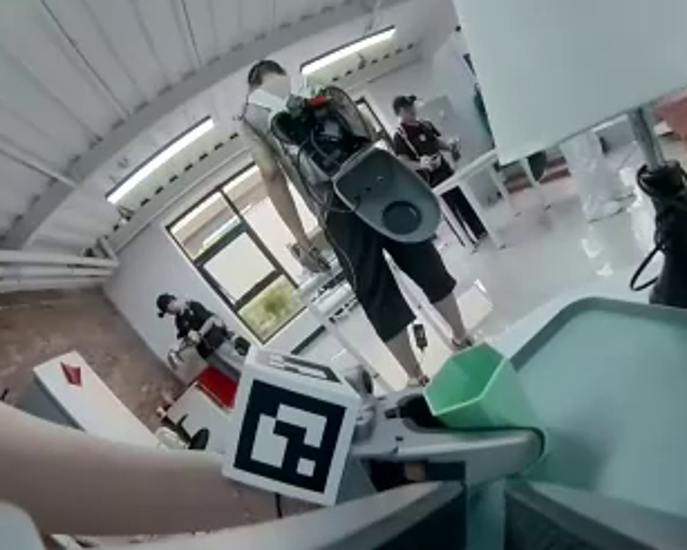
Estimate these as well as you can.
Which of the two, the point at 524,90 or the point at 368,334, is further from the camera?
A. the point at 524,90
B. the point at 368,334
B. the point at 368,334

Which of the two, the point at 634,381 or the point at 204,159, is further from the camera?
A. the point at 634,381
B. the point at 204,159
B. the point at 204,159

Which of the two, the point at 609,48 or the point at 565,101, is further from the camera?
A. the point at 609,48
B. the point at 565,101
B. the point at 565,101

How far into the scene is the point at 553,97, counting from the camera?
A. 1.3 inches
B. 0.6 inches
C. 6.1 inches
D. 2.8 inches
C. 6.1 inches

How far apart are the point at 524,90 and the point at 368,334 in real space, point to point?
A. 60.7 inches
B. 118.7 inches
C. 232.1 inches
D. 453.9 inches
B. 118.7 inches

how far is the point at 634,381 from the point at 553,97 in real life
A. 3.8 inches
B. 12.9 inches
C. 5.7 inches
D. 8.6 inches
D. 8.6 inches

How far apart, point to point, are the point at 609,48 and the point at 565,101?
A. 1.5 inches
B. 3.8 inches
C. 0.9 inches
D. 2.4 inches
A. 1.5 inches

